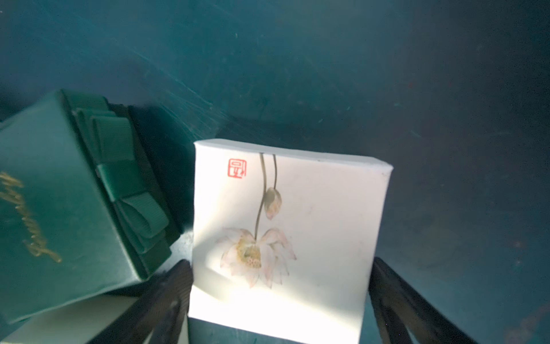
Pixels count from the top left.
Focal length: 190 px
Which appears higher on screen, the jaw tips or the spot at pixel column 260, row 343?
The jaw tips are higher in the picture.
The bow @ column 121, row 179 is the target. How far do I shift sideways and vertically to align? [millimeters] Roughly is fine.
That's 73 mm to the left and 45 mm up.
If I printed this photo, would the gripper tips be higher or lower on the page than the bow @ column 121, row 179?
In the photo, the gripper tips appear lower than the bow @ column 121, row 179.
